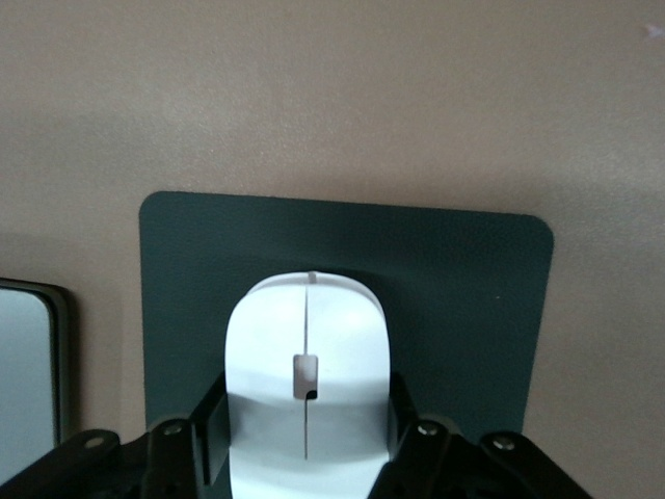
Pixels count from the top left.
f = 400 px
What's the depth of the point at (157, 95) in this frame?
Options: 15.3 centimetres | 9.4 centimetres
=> 15.3 centimetres
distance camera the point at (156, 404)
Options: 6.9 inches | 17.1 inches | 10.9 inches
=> 6.9 inches
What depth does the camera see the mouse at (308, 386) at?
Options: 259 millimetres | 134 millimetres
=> 134 millimetres
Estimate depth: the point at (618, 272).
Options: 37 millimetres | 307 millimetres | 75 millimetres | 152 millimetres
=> 152 millimetres
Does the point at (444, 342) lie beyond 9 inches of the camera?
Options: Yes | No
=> No
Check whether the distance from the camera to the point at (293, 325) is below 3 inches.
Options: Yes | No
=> No
